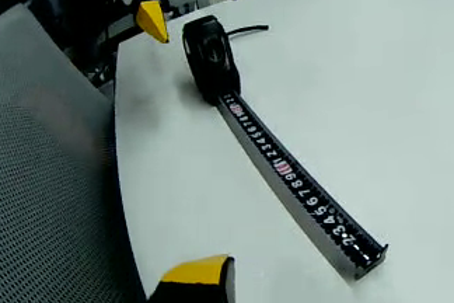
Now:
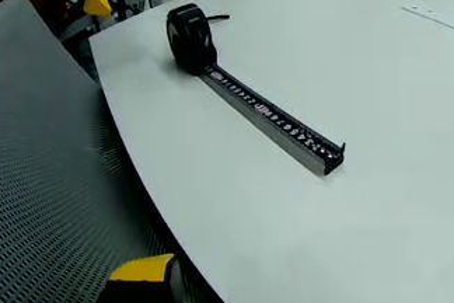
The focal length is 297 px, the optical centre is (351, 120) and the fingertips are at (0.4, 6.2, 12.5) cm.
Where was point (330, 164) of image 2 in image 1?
[365, 266]
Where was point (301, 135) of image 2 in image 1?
[330, 217]
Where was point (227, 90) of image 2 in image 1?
[245, 132]
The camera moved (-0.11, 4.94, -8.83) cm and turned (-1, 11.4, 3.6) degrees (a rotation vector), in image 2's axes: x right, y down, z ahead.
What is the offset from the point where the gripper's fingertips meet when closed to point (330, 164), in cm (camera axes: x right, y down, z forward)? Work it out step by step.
Match in image 1: (365, 266)
Lens distortion: too large to triangulate
Estimated depth ≈ 25.5 cm
Right of the camera = (x − centre x) × depth / focal length = (330 − 351) × 25.5 / 297 = -1.8 cm
Down from the camera = (y − centre y) × depth / focal length = (164 − 120) × 25.5 / 297 = 3.8 cm
Offset = (right, down, depth) − fingertips = (-1.8, 3.8, 25.5) − (0.4, 6.2, 12.5) = (-2.2, -2.4, 13.0) cm
Would the fingertips close on that exact spot? no
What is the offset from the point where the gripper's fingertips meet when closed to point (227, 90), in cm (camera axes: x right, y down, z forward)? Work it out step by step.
Match in image 1: (245, 132)
Lens distortion: too large to triangulate
Estimated depth ≈ 31.9 cm
Right of the camera ≈ -14.2 cm
Down from the camera ≈ -3.5 cm
Offset = (right, down, depth) − fingertips = (-14.2, -3.5, 31.9) − (0.4, 6.2, 12.5) = (-14.6, -9.7, 19.4) cm
Would the fingertips close on that exact spot? no
